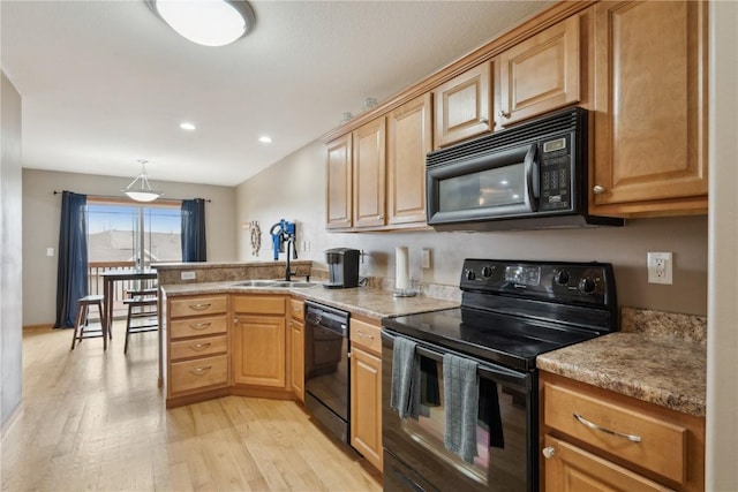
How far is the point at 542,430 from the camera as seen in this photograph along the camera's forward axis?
3.71ft

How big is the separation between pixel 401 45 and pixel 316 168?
2.10m

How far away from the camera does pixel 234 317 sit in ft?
9.48

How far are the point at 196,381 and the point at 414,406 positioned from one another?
2.01 m

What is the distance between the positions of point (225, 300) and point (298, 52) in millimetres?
1889

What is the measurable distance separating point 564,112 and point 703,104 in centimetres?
39

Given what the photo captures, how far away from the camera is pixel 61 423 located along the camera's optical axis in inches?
97.9

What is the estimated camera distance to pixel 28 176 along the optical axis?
5.39 metres

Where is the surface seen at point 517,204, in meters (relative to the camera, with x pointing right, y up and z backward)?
(0.62, 0.17, -1.52)

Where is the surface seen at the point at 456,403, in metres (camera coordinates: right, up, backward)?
(0.32, -0.58, -1.33)

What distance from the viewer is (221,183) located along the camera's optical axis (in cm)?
680

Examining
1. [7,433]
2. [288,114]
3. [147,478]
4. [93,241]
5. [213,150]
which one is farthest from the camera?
[93,241]

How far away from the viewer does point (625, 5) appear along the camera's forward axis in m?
1.23

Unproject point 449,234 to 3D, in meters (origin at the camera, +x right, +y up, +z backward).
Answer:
(0.52, 0.08, -2.36)

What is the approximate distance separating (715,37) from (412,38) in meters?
1.66

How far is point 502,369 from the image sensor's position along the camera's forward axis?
121cm

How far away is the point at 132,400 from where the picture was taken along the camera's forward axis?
9.46ft

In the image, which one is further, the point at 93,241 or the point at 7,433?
the point at 93,241

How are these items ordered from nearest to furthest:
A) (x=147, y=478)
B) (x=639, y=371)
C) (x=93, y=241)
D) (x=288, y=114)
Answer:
(x=639, y=371) < (x=147, y=478) < (x=288, y=114) < (x=93, y=241)

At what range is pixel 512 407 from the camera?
118 centimetres

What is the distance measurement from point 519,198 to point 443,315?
697 millimetres

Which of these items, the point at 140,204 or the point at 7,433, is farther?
the point at 140,204

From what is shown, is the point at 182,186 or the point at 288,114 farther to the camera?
the point at 182,186
